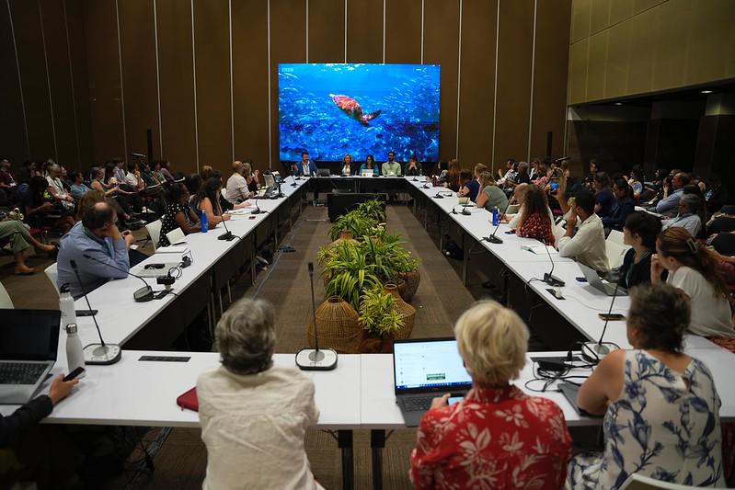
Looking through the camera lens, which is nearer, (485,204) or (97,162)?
(485,204)

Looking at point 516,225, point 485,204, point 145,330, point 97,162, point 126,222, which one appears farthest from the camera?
point 97,162

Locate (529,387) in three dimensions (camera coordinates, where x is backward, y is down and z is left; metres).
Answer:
(-2.21, 0.55, -0.62)

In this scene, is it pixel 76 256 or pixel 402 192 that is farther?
pixel 402 192

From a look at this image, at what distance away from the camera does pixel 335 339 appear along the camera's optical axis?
3500mm

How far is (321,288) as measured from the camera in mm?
5648

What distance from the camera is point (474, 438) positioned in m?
1.39

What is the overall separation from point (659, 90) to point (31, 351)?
31.6ft

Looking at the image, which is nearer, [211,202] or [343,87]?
[211,202]

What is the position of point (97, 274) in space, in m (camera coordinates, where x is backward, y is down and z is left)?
(-3.50, 0.18, 1.65)

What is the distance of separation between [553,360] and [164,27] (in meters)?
13.0

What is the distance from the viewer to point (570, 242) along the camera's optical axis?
4.12 m

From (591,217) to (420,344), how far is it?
97.3 inches

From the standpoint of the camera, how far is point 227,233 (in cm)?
515

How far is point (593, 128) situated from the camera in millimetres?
13133

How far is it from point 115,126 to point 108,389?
12441mm

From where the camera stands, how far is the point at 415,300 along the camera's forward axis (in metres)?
5.39

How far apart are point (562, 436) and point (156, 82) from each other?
1348cm

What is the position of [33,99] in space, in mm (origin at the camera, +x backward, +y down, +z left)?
(-10641, -2687, 6174)

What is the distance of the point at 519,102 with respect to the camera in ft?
44.0

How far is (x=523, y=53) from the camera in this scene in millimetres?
13219

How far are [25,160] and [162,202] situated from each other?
11.0ft

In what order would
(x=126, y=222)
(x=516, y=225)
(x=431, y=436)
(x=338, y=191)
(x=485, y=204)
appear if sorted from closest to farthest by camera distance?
(x=431, y=436), (x=516, y=225), (x=485, y=204), (x=126, y=222), (x=338, y=191)
